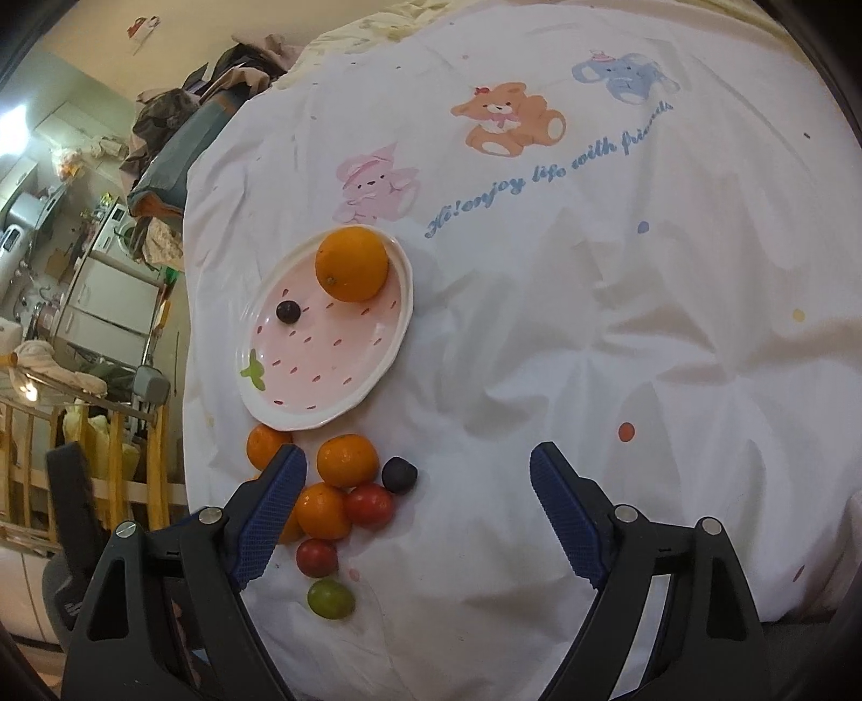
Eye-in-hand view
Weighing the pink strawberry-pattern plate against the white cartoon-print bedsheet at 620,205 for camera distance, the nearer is the white cartoon-print bedsheet.
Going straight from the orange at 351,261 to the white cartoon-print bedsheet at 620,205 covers 21 cm.
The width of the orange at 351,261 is 6 cm.
